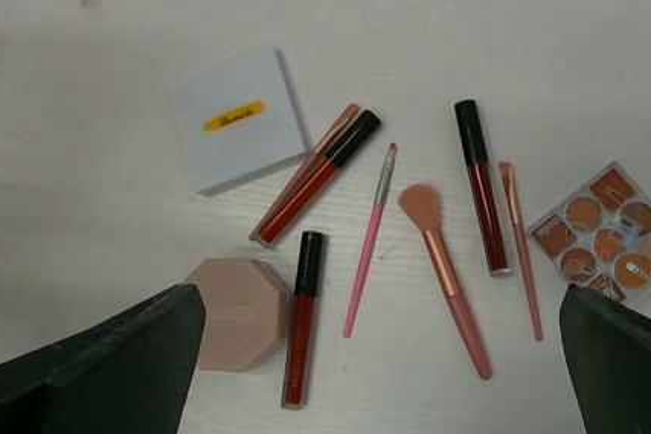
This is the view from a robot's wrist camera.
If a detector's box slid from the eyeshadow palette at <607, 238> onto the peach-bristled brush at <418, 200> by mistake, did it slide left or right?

left

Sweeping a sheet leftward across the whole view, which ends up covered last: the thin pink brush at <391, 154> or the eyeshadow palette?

the thin pink brush

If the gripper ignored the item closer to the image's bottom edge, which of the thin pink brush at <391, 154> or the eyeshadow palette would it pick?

the thin pink brush

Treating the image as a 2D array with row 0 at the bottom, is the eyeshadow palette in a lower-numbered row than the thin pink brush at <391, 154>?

yes

